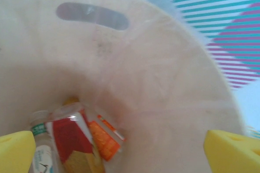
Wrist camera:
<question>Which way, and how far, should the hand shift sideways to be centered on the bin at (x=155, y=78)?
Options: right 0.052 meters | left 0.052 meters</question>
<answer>right 0.052 meters</answer>
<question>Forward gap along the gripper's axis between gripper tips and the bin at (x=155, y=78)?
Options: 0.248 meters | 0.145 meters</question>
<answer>0.145 meters</answer>
